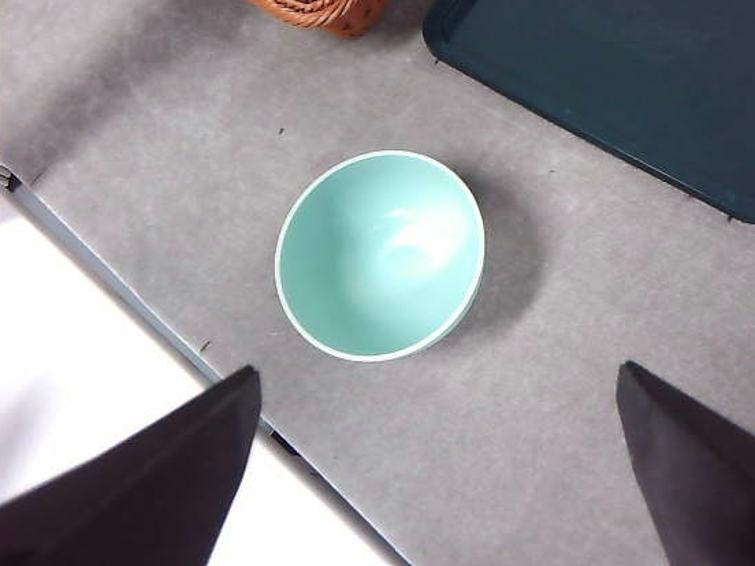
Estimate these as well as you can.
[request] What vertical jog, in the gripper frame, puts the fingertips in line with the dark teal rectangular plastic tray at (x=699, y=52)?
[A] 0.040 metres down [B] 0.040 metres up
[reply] [B]
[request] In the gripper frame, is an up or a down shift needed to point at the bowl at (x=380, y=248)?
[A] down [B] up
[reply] [A]
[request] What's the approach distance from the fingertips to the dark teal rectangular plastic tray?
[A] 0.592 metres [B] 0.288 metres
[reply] [B]
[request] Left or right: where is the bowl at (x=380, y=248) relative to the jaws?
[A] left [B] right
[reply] [A]
